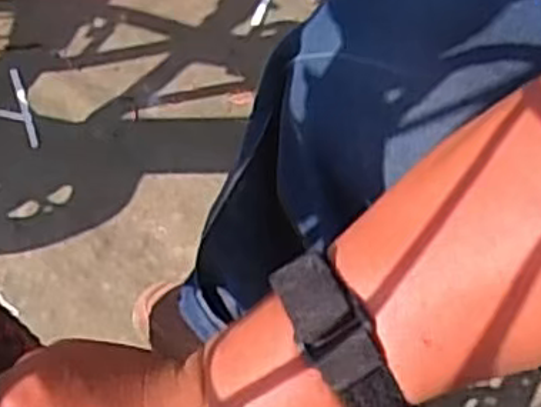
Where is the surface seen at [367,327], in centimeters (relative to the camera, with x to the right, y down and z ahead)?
(3.3, 4.2, 30.5)

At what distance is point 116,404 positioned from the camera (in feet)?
1.039

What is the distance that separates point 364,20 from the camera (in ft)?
1.252

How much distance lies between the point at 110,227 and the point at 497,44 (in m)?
0.579

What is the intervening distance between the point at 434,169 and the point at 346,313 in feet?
0.214

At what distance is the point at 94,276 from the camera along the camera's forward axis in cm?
85.6

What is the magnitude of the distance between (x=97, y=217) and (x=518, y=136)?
63.7 centimetres

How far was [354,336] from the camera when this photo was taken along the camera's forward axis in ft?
1.000

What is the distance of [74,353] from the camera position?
13.39 inches

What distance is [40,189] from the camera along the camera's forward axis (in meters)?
0.892

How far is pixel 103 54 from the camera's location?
988 millimetres

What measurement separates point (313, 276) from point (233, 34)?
696 mm

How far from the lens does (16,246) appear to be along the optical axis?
872mm

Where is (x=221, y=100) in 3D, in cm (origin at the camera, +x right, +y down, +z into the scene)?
(-5.4, -11.5, 94.9)

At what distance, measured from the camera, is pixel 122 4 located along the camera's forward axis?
101.4 cm

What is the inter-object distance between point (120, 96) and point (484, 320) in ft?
2.402

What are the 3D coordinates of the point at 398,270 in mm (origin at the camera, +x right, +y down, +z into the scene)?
(45, 23, 312)
